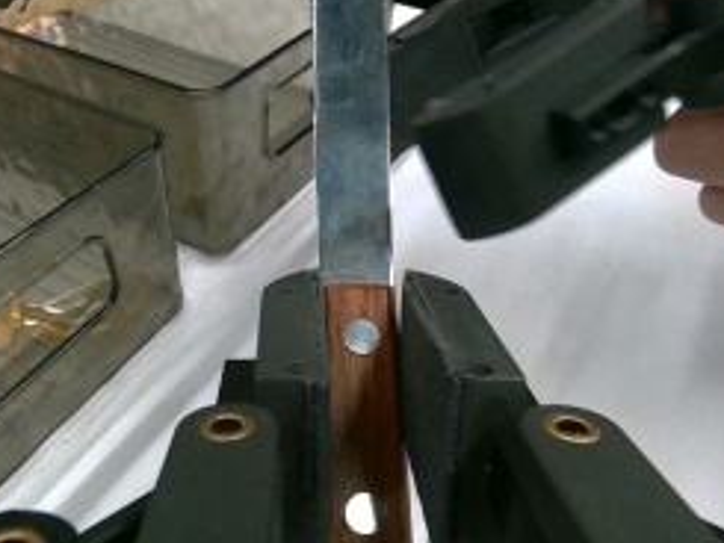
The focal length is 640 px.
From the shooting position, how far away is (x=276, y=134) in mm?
267

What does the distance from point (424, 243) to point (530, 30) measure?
142 millimetres

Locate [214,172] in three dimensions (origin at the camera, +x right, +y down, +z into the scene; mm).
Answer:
(-56, -37, 240)

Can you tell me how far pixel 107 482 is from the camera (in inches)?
7.66

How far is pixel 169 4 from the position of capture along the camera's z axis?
0.400 meters

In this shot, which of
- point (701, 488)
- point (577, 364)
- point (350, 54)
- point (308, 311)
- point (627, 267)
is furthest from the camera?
point (627, 267)

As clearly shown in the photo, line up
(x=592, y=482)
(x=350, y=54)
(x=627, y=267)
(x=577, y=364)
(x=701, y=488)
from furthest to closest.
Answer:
1. (x=627, y=267)
2. (x=577, y=364)
3. (x=701, y=488)
4. (x=350, y=54)
5. (x=592, y=482)

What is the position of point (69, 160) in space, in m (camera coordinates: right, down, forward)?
(-0.112, -0.042, 0.236)

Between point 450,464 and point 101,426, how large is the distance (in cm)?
16.7

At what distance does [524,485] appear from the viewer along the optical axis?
6.8 centimetres

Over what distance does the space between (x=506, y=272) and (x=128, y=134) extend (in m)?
0.164

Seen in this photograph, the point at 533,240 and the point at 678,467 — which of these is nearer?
the point at 678,467

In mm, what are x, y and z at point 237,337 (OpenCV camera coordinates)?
(-48, 25, 242)

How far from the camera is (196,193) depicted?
0.247 m

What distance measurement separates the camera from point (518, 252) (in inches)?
11.56

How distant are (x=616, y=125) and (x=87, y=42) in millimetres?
392

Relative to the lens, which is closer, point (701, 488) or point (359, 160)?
point (359, 160)

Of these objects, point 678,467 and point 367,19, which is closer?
point 367,19

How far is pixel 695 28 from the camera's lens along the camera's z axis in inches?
4.12

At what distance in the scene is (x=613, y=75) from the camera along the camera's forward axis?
0.354 feet

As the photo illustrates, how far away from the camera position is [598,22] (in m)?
0.105

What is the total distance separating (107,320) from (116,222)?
3.6cm

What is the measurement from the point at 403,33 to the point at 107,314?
130mm
